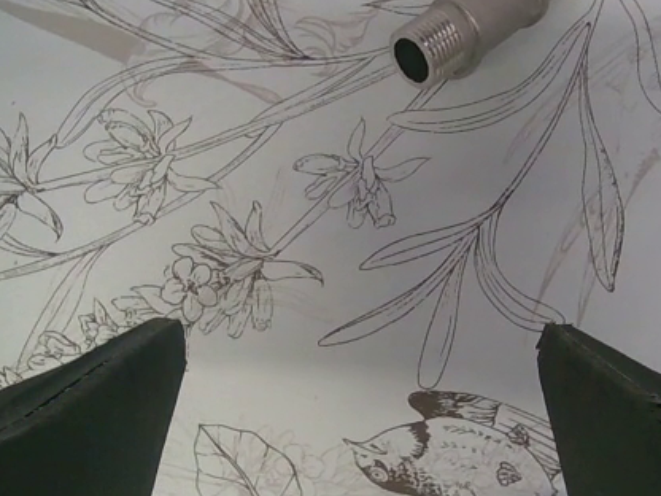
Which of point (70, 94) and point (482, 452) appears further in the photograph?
point (70, 94)

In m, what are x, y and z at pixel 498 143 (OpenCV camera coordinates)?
(0.058, -0.036, 0.215)

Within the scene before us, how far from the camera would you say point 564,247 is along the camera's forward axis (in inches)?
8.13

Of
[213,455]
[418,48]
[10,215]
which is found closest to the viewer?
[418,48]

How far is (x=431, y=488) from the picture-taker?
20.0cm

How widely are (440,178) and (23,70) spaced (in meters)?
0.163

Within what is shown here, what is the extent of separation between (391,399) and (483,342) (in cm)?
3.6

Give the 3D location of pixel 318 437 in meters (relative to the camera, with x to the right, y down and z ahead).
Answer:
(-0.004, 0.063, 0.208)

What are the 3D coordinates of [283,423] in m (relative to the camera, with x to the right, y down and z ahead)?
(-0.016, 0.059, 0.210)

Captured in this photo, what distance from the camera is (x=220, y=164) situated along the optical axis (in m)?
0.227

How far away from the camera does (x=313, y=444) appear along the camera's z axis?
20.8 centimetres

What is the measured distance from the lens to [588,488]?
0.116m

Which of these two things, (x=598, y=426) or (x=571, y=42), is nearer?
(x=598, y=426)

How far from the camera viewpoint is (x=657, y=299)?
0.200 metres

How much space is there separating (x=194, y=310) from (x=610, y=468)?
0.495 feet

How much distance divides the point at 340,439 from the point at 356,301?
4.6 cm

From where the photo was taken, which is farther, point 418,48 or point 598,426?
point 418,48

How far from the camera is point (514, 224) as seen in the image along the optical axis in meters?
0.210

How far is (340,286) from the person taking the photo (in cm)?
21.5

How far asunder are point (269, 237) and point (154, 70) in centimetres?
7.7

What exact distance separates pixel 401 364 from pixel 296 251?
0.053 meters

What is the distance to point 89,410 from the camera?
0.102 metres

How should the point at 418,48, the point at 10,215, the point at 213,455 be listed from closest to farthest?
the point at 418,48, the point at 213,455, the point at 10,215
